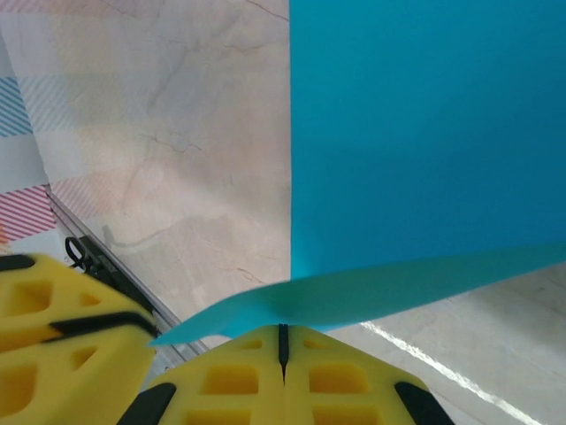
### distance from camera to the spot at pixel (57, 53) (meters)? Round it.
0.31 meters.

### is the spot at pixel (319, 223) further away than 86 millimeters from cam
Yes.

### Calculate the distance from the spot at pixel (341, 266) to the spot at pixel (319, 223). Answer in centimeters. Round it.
2 centimeters.

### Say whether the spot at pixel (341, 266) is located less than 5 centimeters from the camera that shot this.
No.

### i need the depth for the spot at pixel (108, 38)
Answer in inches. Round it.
9 inches.

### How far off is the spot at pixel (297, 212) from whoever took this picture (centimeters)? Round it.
14 centimeters.

